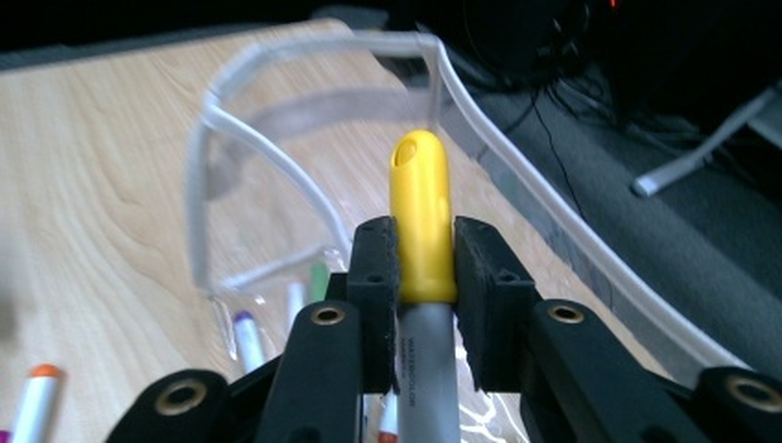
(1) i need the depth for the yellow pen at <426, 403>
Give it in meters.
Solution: About 0.087 m.
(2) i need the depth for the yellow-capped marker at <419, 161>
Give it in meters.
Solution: About 0.122 m.
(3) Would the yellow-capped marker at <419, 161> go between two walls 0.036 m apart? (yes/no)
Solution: Yes.
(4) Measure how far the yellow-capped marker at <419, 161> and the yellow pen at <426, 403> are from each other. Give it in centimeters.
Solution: About 6.8 cm.
